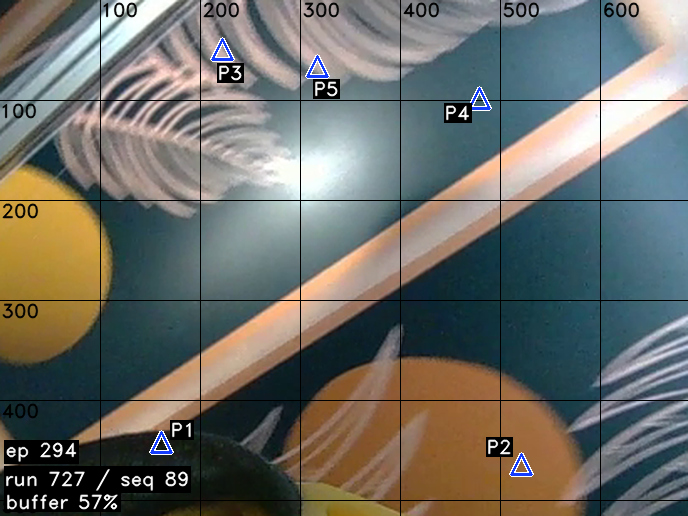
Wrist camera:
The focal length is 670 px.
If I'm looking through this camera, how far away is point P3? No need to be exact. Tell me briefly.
Approximately 49 centimeters.
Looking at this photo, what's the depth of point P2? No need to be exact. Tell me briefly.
52 centimeters from the camera.
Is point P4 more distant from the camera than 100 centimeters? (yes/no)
no
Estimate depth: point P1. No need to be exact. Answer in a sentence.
I'd say 8 centimeters.
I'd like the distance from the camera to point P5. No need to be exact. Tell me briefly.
Approximately 49 centimeters.
